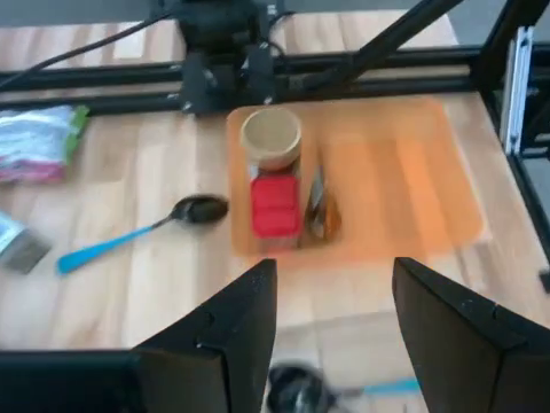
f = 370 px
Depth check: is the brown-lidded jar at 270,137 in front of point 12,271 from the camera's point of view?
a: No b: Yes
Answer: b
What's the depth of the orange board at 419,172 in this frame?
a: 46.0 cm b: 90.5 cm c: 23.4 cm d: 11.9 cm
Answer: a
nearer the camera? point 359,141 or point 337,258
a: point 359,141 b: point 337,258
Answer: b
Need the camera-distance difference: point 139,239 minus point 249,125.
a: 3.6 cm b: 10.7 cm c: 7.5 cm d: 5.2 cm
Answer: c
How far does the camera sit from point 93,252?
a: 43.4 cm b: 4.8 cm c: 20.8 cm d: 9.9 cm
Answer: a
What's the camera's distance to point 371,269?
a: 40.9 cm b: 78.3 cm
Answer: a
